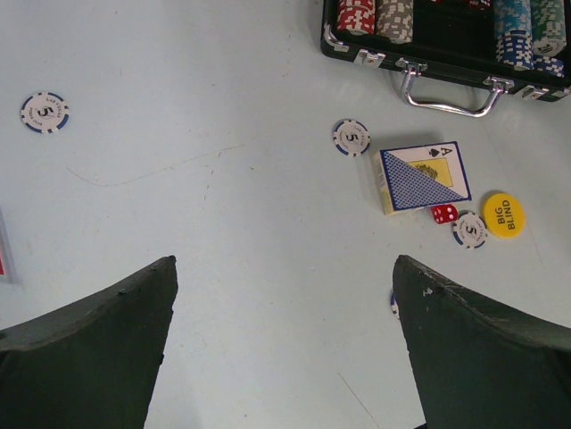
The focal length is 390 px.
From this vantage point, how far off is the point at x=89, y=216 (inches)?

13.6 inches

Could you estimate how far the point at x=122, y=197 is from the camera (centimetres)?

35.5 centimetres

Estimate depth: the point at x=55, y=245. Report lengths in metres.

0.336 metres

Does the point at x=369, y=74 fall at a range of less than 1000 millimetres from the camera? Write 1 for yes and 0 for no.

1

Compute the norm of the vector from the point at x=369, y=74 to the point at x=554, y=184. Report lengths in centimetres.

25.1 centimetres

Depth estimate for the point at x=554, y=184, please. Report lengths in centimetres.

44.3 centimetres

